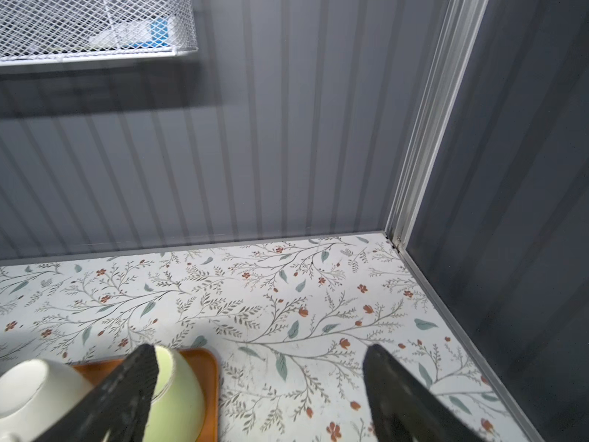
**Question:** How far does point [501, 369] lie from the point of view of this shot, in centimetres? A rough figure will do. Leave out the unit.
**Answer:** 39

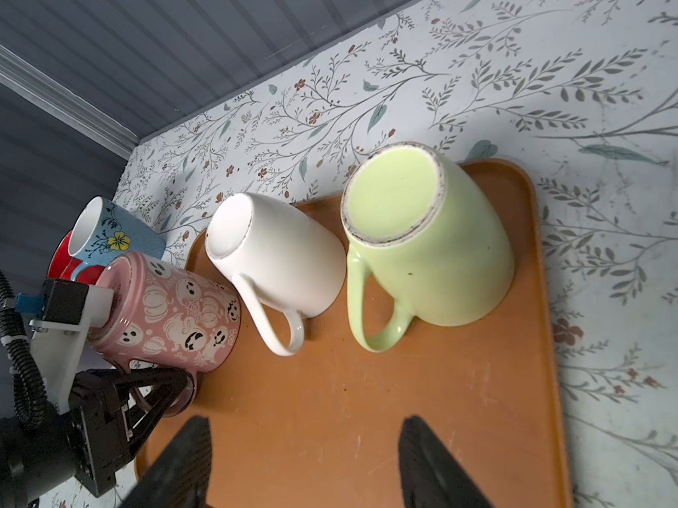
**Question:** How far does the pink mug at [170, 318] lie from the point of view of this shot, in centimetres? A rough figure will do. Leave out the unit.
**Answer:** 30

